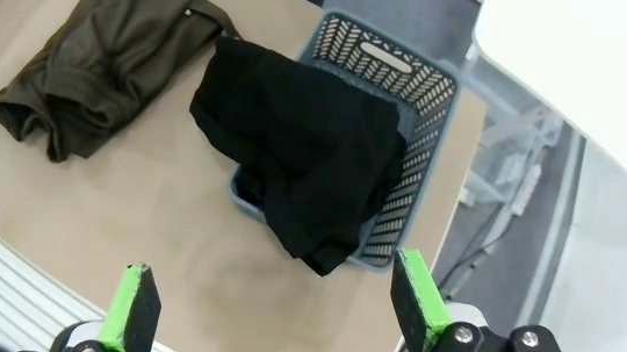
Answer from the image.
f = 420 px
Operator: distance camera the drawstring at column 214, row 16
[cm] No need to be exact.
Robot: Somewhere near 60 centimetres.
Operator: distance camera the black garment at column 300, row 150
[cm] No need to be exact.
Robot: Somewhere near 44 centimetres.
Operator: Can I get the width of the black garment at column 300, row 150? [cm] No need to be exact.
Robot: Something like 18 centimetres.
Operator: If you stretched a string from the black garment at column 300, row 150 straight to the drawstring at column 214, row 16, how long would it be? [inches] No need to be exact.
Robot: ~11 inches
